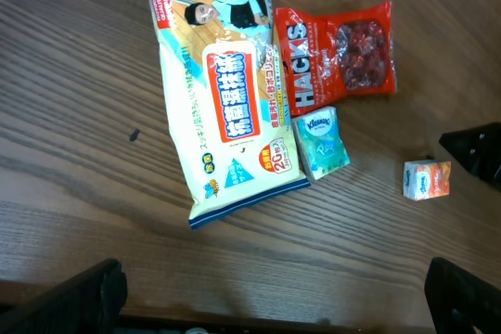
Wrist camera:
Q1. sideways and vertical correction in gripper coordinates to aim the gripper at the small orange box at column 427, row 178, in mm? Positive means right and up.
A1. +216, -131

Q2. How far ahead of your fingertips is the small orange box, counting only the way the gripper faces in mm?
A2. 309

